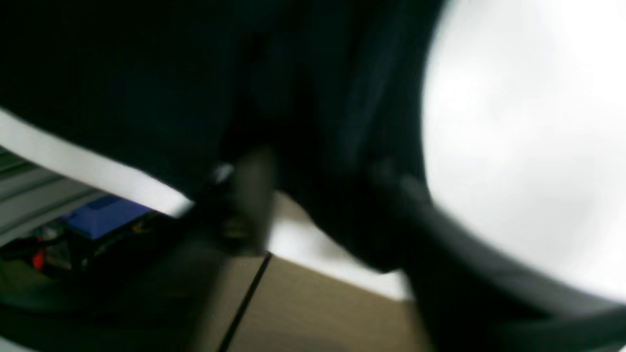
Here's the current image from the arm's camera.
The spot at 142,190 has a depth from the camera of 15.9 centimeters.
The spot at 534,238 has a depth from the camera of 14.4 centimeters.
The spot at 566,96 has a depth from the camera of 12.0 centimeters.
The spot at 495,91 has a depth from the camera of 12.3 centimeters.
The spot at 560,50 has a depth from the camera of 11.4 centimeters.
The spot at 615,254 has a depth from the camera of 14.1 centimeters.
